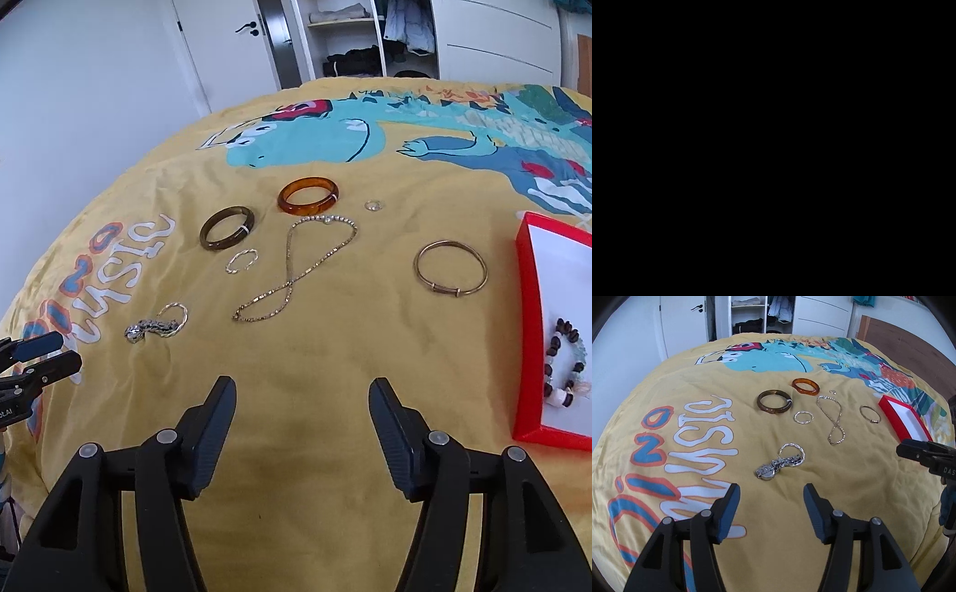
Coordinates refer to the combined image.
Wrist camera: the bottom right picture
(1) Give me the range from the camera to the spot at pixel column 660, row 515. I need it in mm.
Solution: Around 123mm
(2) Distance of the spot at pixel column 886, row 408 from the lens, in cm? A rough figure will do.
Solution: Around 30cm
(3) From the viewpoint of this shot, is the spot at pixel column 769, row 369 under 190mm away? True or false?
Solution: False
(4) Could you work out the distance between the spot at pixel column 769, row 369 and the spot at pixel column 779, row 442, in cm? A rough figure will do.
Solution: Around 29cm
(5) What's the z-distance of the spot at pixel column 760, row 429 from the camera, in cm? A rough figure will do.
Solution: Around 24cm
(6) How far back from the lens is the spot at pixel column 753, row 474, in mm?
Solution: Around 184mm
